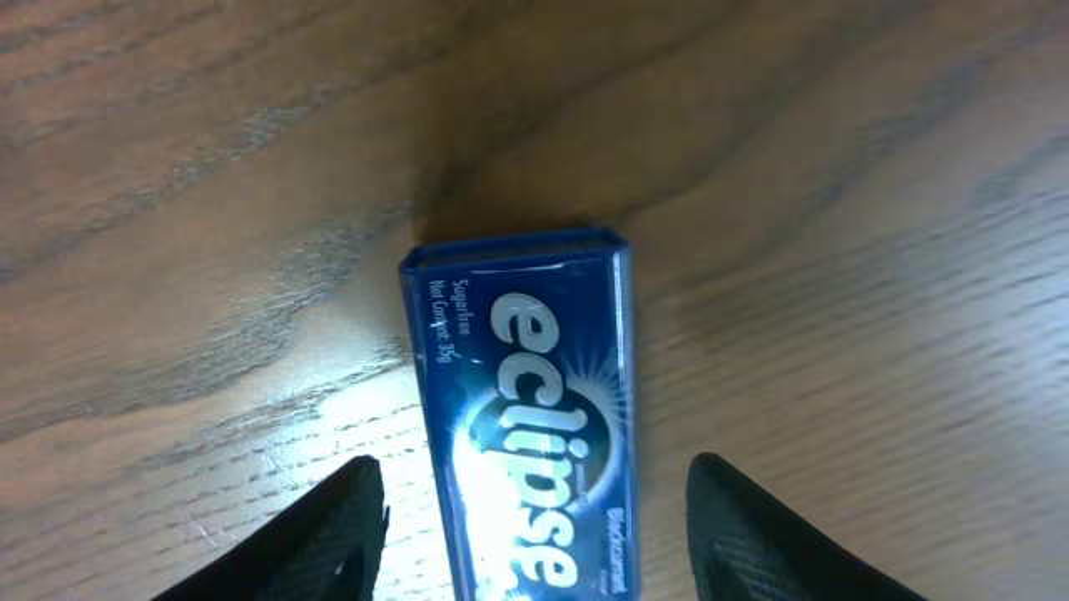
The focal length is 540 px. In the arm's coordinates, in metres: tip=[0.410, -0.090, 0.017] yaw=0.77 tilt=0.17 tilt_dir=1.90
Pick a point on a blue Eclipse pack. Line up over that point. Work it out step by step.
Blue Eclipse pack: pixel (518, 301)
Going straight down, the gripper lands at: (526, 479)
Offset right in the image ≈ -0.001 m
Offset up in the image ≈ 0.035 m
Image right, in the arm's axes = (cos(yaw), sin(yaw)) = (cos(0.77), sin(0.77)) = (0.718, 0.696)
Image up, in the arm's axes = (-sin(yaw), cos(yaw)) = (-0.696, 0.718)
Move = offset right · image right + offset up · image up = -0.001 · (0.718, 0.696) + 0.035 · (-0.696, 0.718) = (-0.025, 0.024) m
New position = tip + move = (0.410, -0.090) + (-0.025, 0.024) = (0.385, -0.066) m
Length of the move = √((-0.025)² + 0.024²) = 0.035 m
Lined up before moving (within 0.02 m)? 0.035 ≥ 0.02, so no
